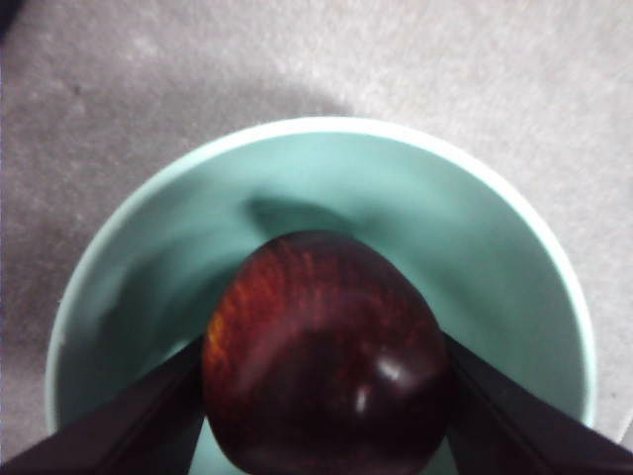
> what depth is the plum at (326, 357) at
8.9 centimetres.
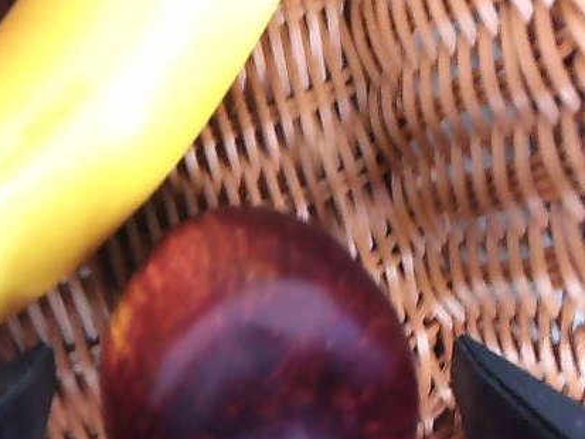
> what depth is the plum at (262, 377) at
10.1 centimetres.
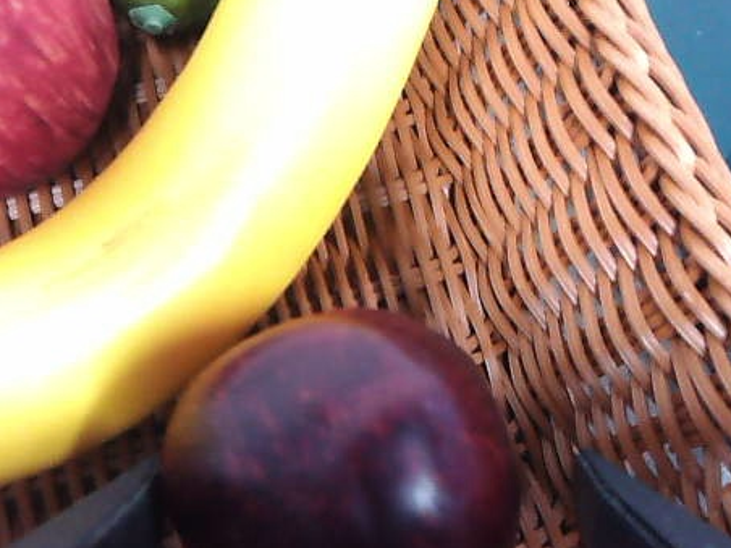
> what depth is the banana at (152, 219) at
13.3 centimetres.
